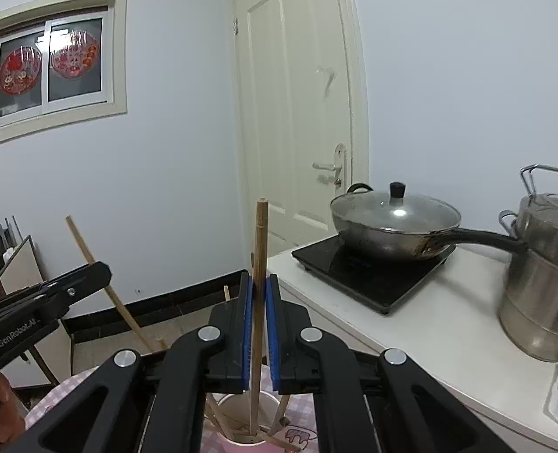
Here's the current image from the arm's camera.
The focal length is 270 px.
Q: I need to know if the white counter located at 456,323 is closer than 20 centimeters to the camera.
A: no
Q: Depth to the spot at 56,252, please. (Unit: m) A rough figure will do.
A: 1.19 meters
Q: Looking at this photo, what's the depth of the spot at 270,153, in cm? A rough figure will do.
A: 141 centimeters
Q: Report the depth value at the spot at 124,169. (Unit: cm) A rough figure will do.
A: 133 centimeters
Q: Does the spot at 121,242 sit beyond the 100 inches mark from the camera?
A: no
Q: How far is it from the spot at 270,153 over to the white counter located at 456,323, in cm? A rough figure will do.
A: 121 centimeters
